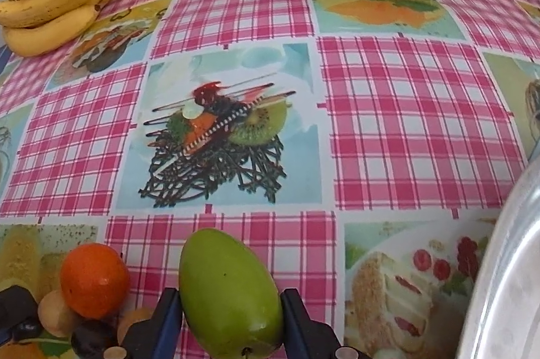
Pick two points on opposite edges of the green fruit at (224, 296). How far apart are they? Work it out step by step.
Real size ~ 3.4 cm
Edge pixels: (182, 306), (276, 285)
Apparent size = sqrt((276 - 182)**2 + (306 - 285)**2) = 96 px
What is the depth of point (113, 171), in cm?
18.2
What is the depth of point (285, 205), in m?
0.145
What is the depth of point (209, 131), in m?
0.173
